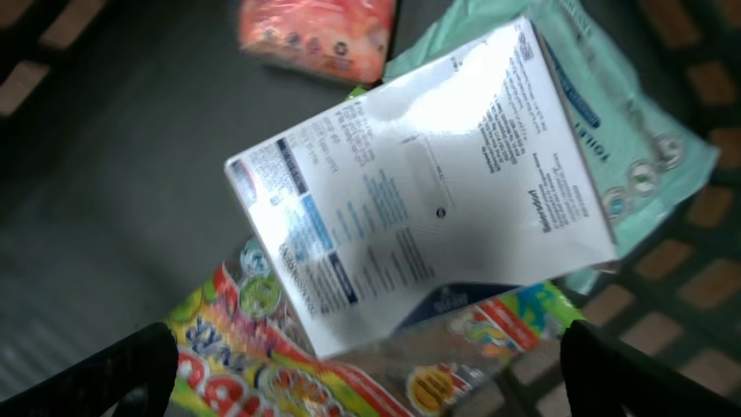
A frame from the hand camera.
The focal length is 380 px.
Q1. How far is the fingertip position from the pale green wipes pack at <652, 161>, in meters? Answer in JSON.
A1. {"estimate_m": 0.138}

